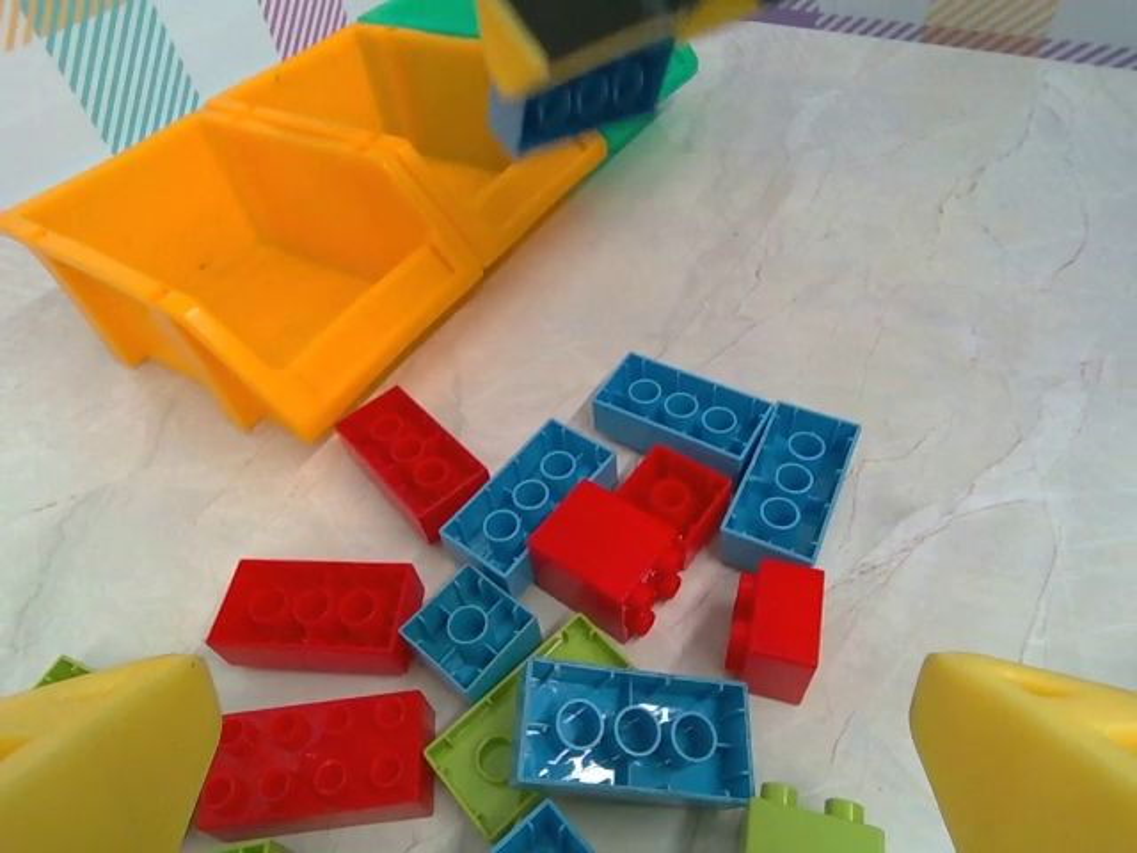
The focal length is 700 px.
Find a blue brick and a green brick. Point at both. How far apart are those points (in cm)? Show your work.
Blue brick: at (601, 733), depth ≈ 18.2 cm
Green brick: at (779, 827), depth ≈ 16.8 cm
Offset in the image plane ≈ 4.5 cm
Depth offset = 18.2 - 16.8 = 1.4 cm
Total distance = sqrt(offset in the image plane^2 + depth offset^2) = sqrt(4.5^2 + 1.4^2) = 4.7 cm
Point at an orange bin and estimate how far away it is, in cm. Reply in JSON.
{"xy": [254, 256], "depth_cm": 40.2}
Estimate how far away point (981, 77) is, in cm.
46.6
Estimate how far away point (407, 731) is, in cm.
20.4
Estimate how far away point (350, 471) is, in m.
0.295
